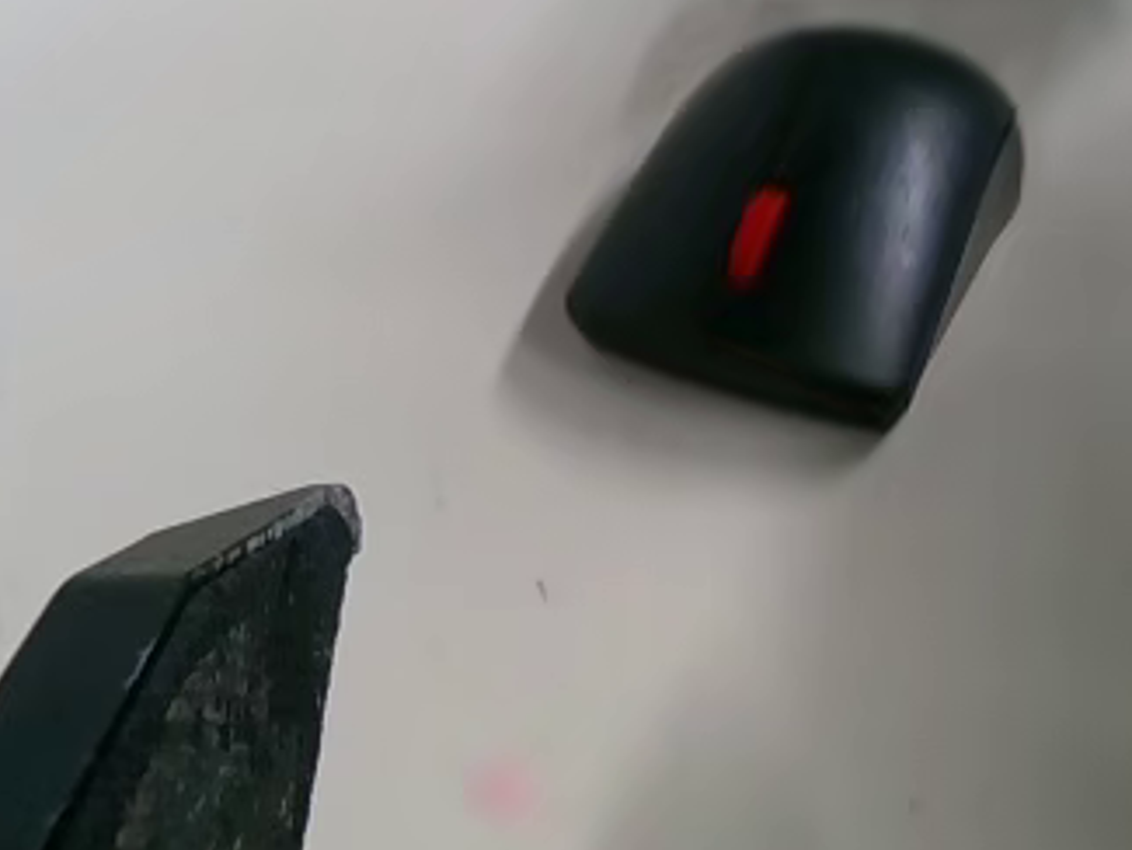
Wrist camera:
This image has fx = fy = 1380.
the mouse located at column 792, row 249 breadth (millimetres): 60
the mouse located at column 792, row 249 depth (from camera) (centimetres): 21.4
